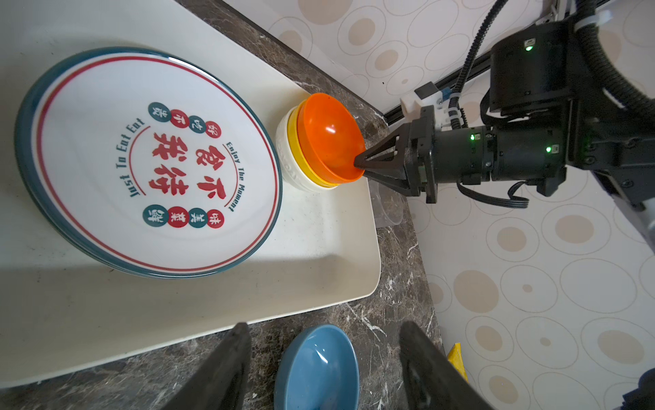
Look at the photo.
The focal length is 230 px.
- Suppose the plate near column 146, row 155 and a cup placed at the exact middle of the image trade positions. Which way does the plate near column 146, row 155 travel, left or right?
= right
- If the plate near column 146, row 155 slid sideways at a constant speed, which way, right or left, would get it out of the photo later?
= right
